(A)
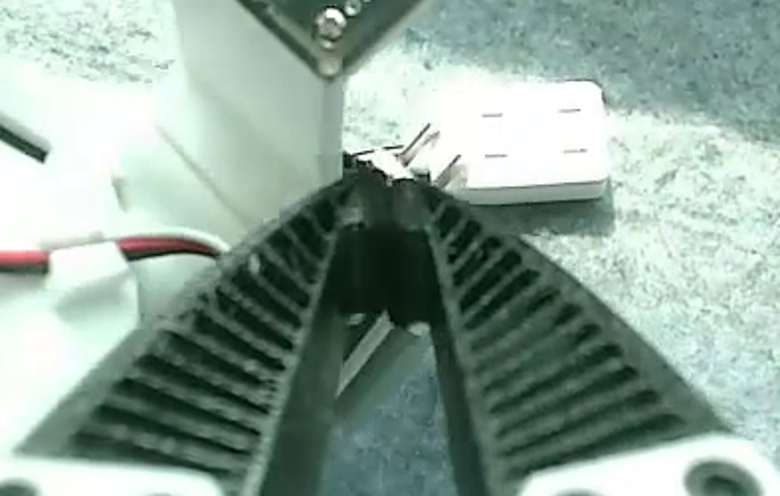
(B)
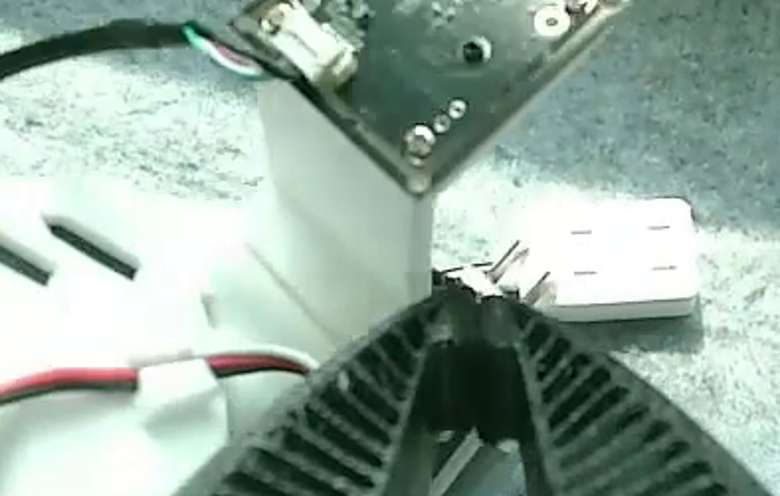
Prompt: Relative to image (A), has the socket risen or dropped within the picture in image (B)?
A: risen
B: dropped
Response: B

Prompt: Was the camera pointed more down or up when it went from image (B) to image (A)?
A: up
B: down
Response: B

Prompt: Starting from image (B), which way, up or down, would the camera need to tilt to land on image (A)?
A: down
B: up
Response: A

